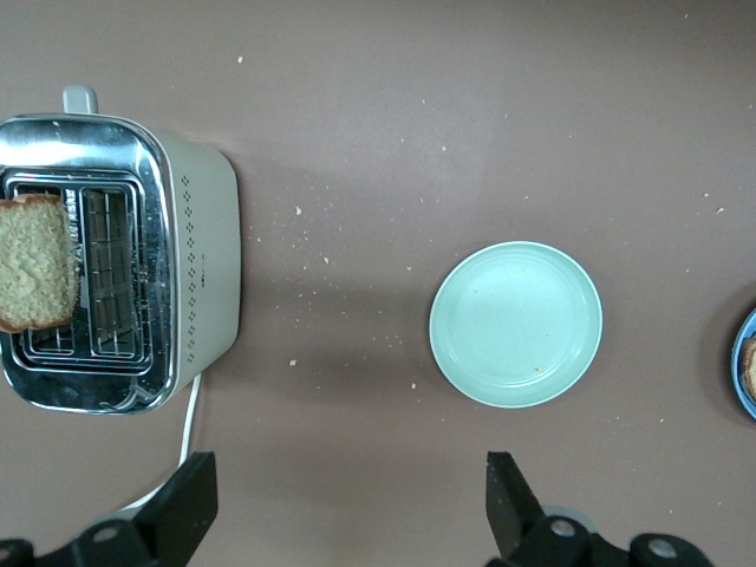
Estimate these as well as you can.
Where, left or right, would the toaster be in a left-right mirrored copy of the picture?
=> right
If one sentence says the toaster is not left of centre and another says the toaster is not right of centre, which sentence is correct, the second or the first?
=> the second
